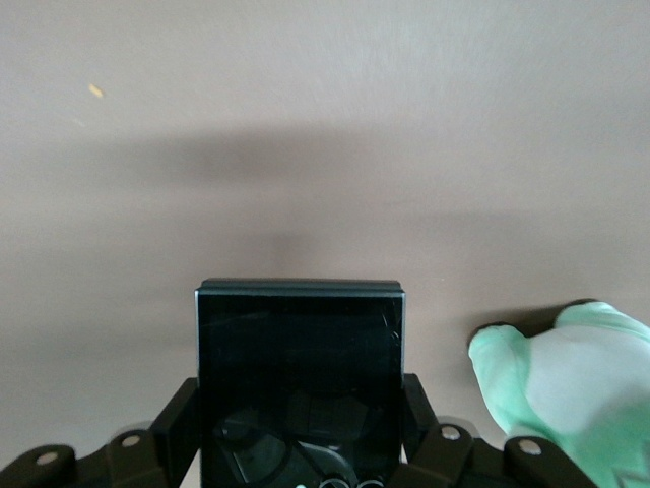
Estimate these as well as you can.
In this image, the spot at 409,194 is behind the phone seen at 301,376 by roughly 4 in.
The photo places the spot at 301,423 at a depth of 6 in.
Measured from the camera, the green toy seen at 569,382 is 8 in away.
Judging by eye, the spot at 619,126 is 9 in from the camera.
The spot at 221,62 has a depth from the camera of 9 in.
